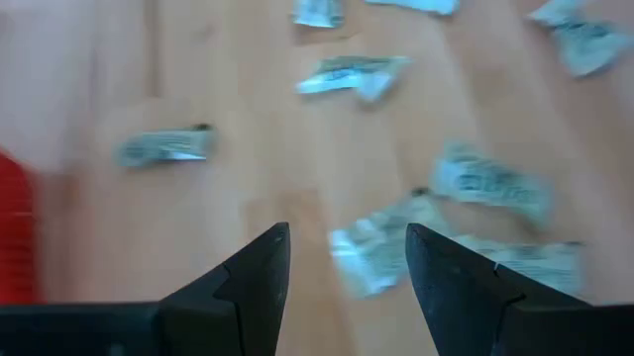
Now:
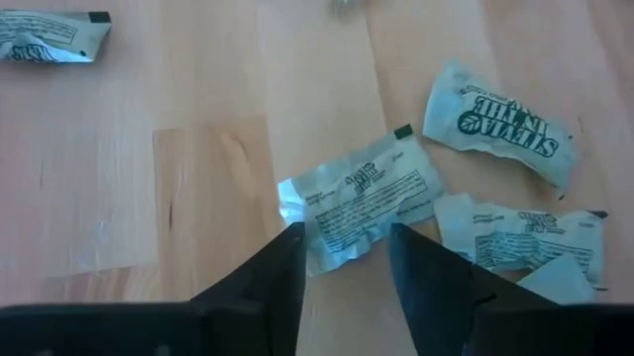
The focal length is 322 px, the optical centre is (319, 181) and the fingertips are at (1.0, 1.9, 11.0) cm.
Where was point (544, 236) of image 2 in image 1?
[531, 262]
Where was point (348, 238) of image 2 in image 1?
[383, 270]
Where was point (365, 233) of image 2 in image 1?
[396, 267]
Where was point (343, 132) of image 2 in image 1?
[375, 194]
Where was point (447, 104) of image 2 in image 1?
[448, 171]
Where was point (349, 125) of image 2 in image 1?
[379, 189]
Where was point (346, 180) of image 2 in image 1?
[380, 228]
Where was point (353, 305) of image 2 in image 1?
[389, 320]
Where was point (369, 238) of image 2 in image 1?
[400, 270]
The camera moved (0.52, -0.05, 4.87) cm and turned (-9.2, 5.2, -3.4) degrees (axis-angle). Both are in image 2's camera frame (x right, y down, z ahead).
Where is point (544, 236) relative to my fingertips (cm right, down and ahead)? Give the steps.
In image 1: (531, 262)
Lens distortion: small
Corrected for the turn = (531, 262) rotated by (9.2, -5.2, 3.4) degrees = (483, 217)
Disparity in x = 483 - 544 = -61 px
Pixels from centre = 483 - 319 = 164 px
Depth = (focal length * move right - pixels from centre * move ahead) / disparity = (322 * 0.52 - 164 * 4.87) / (-61) = (167.44 - 798.68) / (-61) = -631.24 / (-61) = 10.3 cm
Right of the camera = (x - centre x) * depth / focal length = (544 - 319) * 10.3 / 322 = 7.2 cm
Down from the camera = (y - centre y) * depth / focal length = (236 - 181) * 10.3 / 322 = 1.8 cm
Offset = (right, down, depth) - fingertips = (7.2, 1.8, 10.3) - (1.0, 1.9, 11.0) = (6.2, -0.1, -0.7) cm
Is that point where the fingertips would close? no
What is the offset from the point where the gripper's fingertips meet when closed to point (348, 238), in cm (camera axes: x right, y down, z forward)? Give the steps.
In image 1: (383, 270)
Lens distortion: small
Corrected for the turn = (383, 270) rotated by (9.2, -5.2, 3.4) degrees = (348, 218)
Disparity in y = 218 - 238 = -20 px
Pixels from centre = 218 - 181 = 37 px
Depth = (focal length * move down - pixels from centre * move ahead) / disparity = (322 * (-0.05) - 37 * 4.87) / (-20) = (-16.1 - 180.19) / (-20) = -196.29 / (-20) = 9.8 cm
Right of the camera = (x - centre x) * depth / focal length = (348 - 319) * 9.8 / 322 = 0.9 cm
Down from the camera = (y - centre y) * depth / focal length = (238 - 181) * 9.8 / 322 = 1.7 cm
Offset = (right, down, depth) - fingertips = (0.9, 1.7, 9.8) - (1.0, 1.9, 11.0) = (-0.1, -0.2, -1.2) cm
Is that point where the fingertips would close? yes
